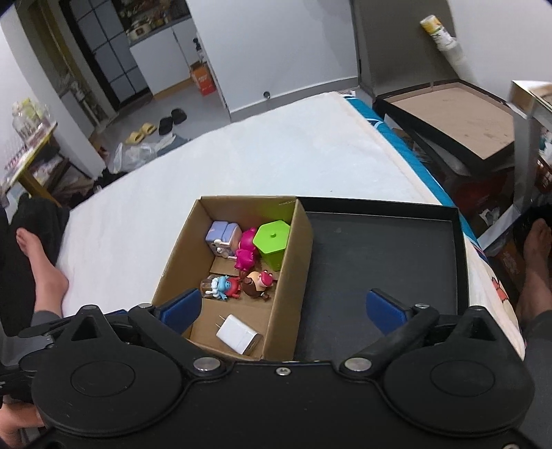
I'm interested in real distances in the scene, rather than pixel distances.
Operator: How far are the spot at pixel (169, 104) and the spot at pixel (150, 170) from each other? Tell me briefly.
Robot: 75.9in
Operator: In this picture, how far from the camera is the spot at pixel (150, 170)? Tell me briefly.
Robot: 25.3in from the camera.
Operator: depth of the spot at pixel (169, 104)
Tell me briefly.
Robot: Looks like 82.7in.
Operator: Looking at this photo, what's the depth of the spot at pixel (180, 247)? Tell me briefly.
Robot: Approximately 12.7in.
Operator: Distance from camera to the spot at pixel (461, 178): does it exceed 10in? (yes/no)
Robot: Yes
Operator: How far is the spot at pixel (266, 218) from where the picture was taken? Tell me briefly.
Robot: The spot at pixel (266, 218) sits about 14.2in away.
